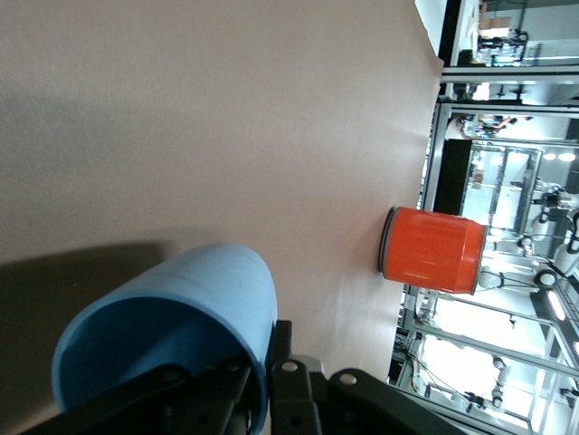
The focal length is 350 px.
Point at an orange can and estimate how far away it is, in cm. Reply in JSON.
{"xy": [431, 249], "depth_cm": 73.4}
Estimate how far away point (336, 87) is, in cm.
41.1
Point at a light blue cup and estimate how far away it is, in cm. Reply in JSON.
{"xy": [204, 307], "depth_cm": 11.1}
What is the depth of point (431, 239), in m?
0.736
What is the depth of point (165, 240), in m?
0.216
